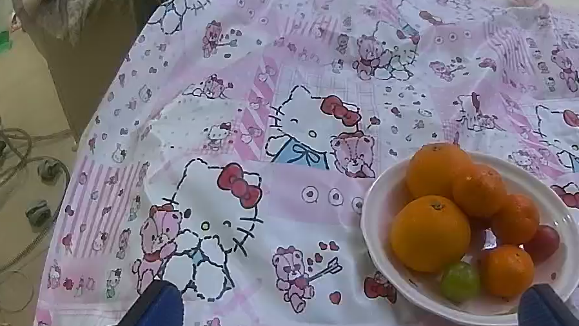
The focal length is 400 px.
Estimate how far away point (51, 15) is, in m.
0.567
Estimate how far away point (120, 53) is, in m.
0.672
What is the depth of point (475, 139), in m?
0.437
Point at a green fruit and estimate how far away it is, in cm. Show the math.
Pixel: (460, 283)
Edge pixels: (440, 291), (479, 272)
Apparent size = sqrt((479 - 440)**2 + (291 - 272)**2) = 43 px
Real size ~ 3.2 cm
Depth = focal length * real size / apparent size = 400 * 3.2 / 43 = 29.8 cm
